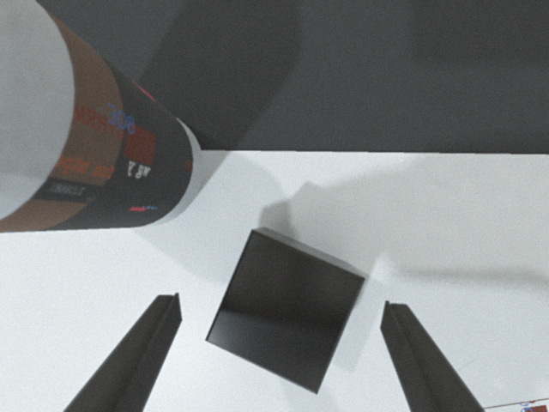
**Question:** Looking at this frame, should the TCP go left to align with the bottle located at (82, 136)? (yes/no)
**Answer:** Yes

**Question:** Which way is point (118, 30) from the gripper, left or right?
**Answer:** Left

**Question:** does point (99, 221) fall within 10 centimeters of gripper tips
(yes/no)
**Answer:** Yes

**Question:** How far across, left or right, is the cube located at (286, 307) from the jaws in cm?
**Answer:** 0.2 centimeters to the right

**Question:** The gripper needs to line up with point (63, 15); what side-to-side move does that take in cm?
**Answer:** 12.8 centimeters to the left

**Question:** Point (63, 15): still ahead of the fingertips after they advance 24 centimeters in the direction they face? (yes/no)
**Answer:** No

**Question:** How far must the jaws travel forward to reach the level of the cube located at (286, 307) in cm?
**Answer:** 0.6 centimeters

